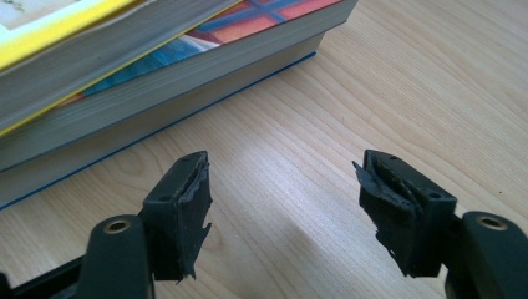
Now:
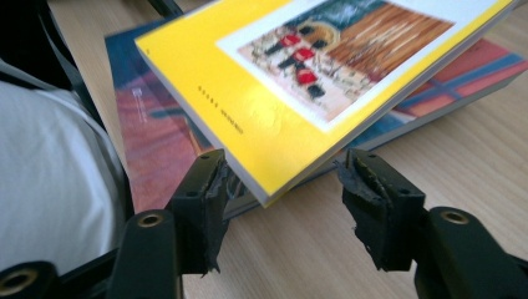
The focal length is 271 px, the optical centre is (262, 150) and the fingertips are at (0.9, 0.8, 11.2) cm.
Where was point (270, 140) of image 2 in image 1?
out of view
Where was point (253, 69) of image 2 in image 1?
out of view
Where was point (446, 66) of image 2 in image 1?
out of view
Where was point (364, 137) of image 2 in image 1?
[130, 72]
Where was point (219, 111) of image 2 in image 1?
out of view
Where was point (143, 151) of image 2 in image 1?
out of view
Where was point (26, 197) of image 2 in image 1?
out of view
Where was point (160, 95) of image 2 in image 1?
out of view
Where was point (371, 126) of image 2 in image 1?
[146, 56]
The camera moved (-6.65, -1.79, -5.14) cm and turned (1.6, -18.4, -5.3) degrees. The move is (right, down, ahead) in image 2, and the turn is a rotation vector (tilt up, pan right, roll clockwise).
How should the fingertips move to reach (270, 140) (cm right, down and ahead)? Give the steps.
Match in image 1: out of view, so can't triangulate
Estimated depth ~ 13.2 cm
Right of the camera = (x - centre x) * depth / focal length = (270 - 262) * 13.2 / 271 = 0.4 cm
Down from the camera = (y - centre y) * depth / focal length = (140 - 150) * 13.2 / 271 = -0.5 cm
Offset = (right, down, depth) - fingertips = (0.4, -0.5, 13.2) - (0.9, 0.8, 11.2) = (-0.5, -1.3, 2.0) cm
Between the fingers? no
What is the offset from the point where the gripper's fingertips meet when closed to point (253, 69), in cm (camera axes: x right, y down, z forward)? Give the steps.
Match in image 1: out of view, so can't triangulate
Estimated depth ~ 15.9 cm
Right of the camera = (x - centre x) * depth / focal length = (253 - 262) * 15.9 / 271 = -0.5 cm
Down from the camera = (y - centre y) * depth / focal length = (69 - 150) * 15.9 / 271 = -4.8 cm
Offset = (right, down, depth) - fingertips = (-0.5, -4.8, 15.9) - (0.9, 0.8, 11.2) = (-1.4, -5.6, 4.7) cm
Between the fingers? no
